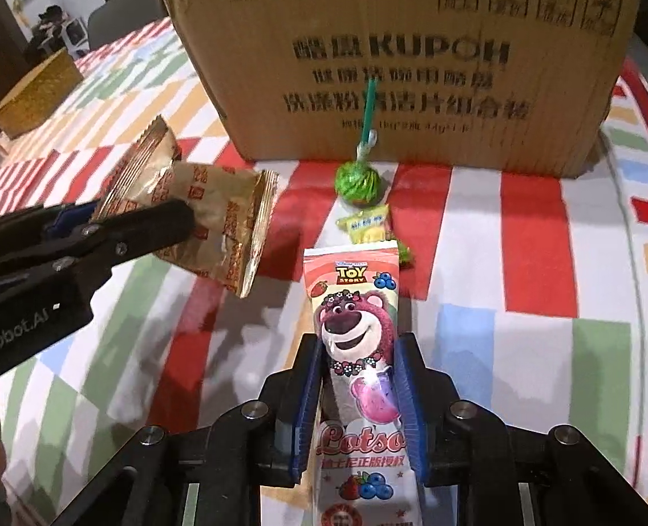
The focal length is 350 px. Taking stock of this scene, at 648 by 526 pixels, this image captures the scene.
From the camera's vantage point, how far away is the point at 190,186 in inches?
5.94

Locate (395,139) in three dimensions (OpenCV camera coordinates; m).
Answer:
(0.041, -0.072, 0.194)

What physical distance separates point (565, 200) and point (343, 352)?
6.46 inches

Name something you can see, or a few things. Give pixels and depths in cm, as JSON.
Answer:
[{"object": "long pink bear-print snack pouch", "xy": [356, 353], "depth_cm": 11.9}, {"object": "small green-yellow candy wrapper", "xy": [367, 224], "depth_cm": 18.2}]

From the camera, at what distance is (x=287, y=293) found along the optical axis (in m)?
0.189

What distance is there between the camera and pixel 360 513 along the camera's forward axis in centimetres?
9.1

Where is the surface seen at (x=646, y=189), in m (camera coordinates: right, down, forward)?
(0.220, -0.049, 0.161)

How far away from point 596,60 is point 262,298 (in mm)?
211

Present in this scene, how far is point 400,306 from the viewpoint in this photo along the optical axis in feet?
0.560

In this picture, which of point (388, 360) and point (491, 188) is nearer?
point (388, 360)

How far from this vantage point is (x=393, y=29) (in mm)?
130

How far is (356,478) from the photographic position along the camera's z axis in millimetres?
100

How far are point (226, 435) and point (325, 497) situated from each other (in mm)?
51

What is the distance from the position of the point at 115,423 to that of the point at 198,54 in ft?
0.721

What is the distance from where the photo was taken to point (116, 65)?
0.516 metres

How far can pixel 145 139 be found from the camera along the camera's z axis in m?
0.142

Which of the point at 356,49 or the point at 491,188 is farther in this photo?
the point at 491,188

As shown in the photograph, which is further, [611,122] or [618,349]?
[611,122]
